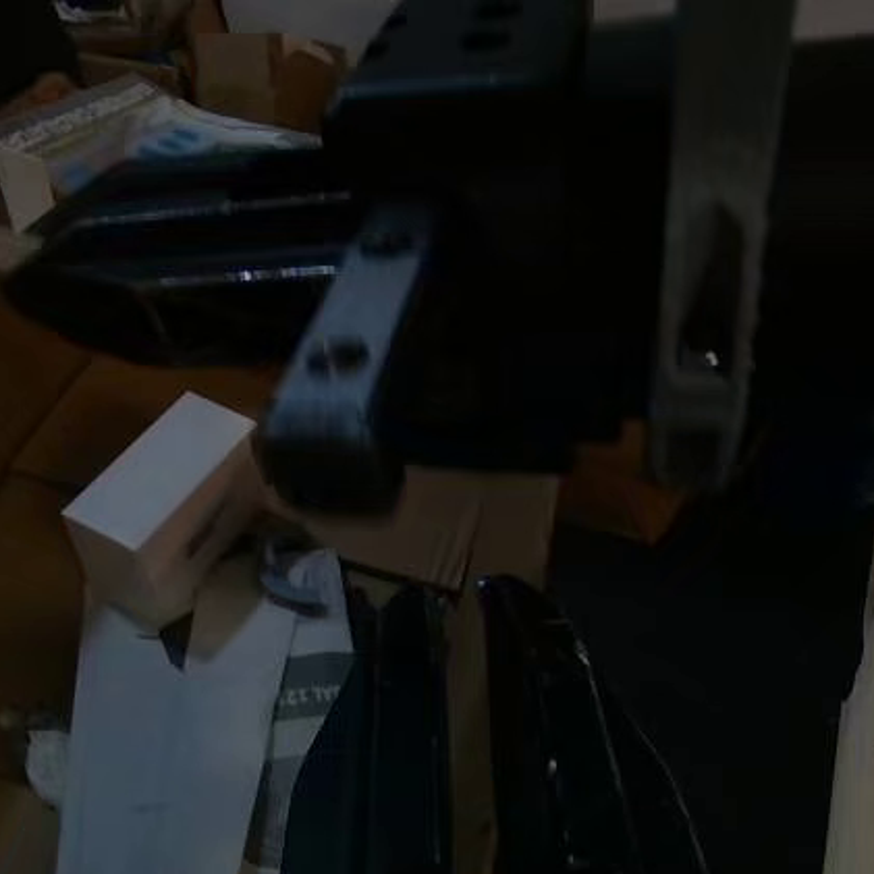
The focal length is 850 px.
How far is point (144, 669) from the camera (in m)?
0.410
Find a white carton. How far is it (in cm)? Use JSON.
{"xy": [175, 499], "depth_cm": 39.8}
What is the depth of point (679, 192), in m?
0.094
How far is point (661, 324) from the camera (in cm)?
9.7
